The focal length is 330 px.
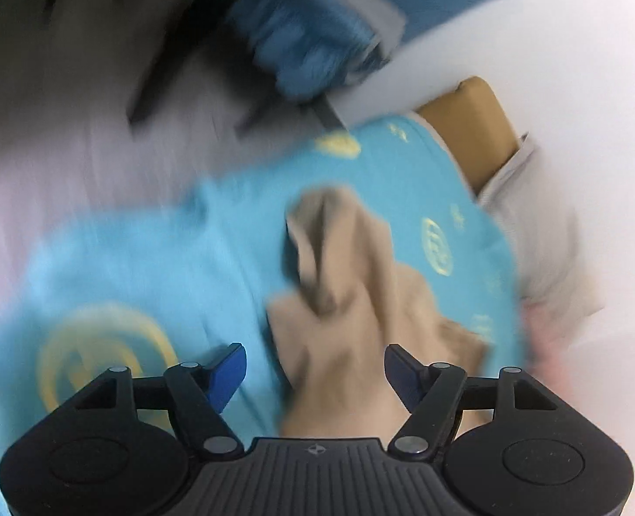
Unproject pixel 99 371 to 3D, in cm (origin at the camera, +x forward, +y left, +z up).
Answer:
(12.3, 10.4, -5.3)

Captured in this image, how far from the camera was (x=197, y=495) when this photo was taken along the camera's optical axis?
0.042 metres

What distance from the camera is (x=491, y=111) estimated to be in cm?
72.3

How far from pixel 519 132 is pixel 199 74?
911 mm

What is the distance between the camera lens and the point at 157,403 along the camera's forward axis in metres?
0.085

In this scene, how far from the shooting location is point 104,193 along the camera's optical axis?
0.502 metres

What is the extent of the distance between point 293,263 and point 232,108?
73.5cm

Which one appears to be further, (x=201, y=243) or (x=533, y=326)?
(x=533, y=326)

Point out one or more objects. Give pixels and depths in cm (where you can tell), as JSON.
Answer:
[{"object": "shirt", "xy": [349, 300]}, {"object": "sheet", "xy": [149, 265], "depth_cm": 16.5}]

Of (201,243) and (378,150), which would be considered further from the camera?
(378,150)

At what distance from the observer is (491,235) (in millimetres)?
658

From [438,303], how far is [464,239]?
0.816ft

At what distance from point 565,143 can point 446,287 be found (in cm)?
72.9

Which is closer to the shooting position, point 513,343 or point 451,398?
point 451,398

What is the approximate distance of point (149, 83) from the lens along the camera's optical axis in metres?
0.475

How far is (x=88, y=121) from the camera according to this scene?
49.8 centimetres

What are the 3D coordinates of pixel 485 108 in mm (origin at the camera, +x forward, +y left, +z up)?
(716, -442, 401)

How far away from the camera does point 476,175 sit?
74.5 cm
